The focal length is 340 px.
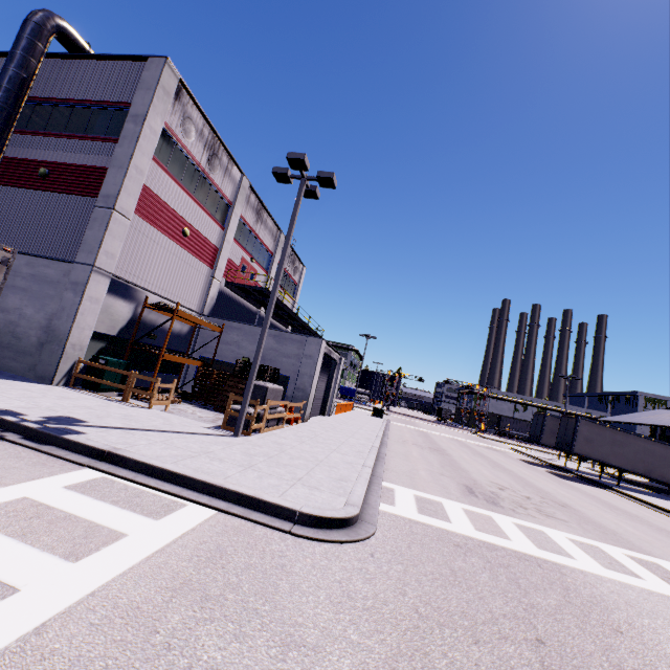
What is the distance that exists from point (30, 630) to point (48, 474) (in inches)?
153

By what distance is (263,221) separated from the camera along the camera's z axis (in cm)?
2714

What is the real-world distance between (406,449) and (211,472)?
14.8 m

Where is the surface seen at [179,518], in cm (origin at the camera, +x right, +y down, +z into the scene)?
(-252, 298, 543)

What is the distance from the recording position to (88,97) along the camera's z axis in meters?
15.6

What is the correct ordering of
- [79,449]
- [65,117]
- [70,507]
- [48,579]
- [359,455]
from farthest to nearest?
[65,117] → [359,455] → [79,449] → [70,507] → [48,579]

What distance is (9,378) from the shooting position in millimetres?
12344

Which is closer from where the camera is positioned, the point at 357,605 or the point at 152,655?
the point at 152,655

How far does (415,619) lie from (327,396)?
2179cm

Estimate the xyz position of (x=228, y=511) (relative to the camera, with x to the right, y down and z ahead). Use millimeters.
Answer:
(-1899, 3153, 5988)

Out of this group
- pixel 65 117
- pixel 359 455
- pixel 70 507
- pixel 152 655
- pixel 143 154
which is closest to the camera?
pixel 152 655

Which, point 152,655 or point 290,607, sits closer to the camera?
point 152,655

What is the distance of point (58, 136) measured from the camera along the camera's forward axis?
610 inches

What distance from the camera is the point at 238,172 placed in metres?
22.4

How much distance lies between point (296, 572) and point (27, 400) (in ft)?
32.4

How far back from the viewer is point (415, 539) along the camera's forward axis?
6.78m

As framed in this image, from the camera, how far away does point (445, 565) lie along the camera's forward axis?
593 centimetres

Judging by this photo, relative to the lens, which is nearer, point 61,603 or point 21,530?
point 61,603

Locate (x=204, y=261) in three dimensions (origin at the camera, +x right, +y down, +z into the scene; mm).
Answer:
(-8073, -4571, 20750)

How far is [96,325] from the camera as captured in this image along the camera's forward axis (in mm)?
14391

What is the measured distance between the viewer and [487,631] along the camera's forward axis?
4336 millimetres

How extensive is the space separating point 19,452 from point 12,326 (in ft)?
34.7

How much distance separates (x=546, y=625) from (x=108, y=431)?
9618 millimetres
